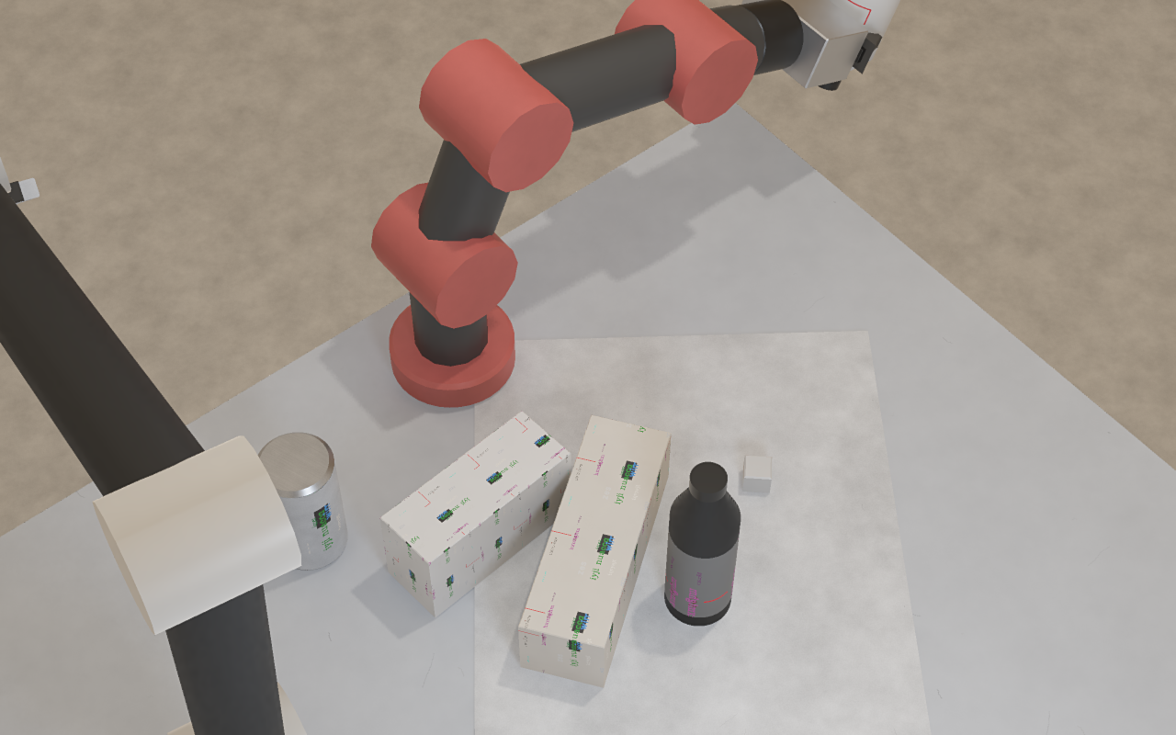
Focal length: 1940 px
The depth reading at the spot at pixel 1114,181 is 3.21 meters.
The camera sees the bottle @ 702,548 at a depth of 1.55 meters.
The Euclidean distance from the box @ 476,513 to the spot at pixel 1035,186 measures 1.85 meters.
